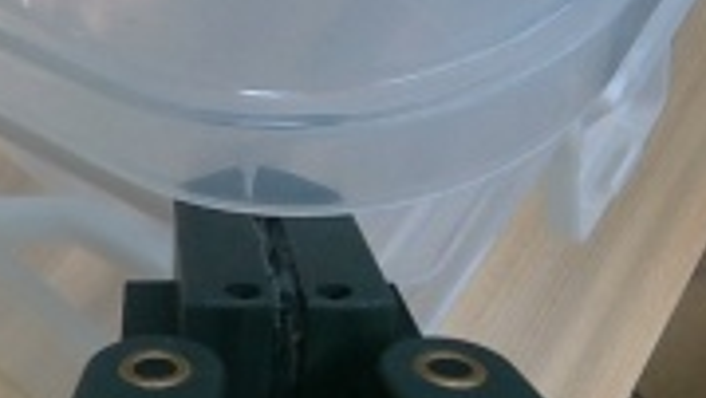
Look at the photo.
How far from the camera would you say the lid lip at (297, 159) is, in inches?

Around 4.7 inches

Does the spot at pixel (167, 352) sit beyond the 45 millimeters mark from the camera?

Yes

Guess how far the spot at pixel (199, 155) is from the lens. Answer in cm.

Around 11.8 centimeters

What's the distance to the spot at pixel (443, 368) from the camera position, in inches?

Around 3.2 inches

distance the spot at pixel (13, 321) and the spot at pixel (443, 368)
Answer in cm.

Around 16.6 centimeters

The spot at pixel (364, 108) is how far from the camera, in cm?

Around 12.0 centimeters

